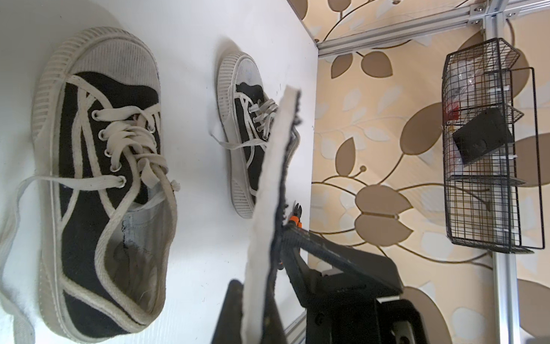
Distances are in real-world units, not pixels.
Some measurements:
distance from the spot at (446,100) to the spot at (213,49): 491 mm.
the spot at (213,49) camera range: 348 mm.
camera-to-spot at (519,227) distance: 558 mm.
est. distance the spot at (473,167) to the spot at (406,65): 305 mm.
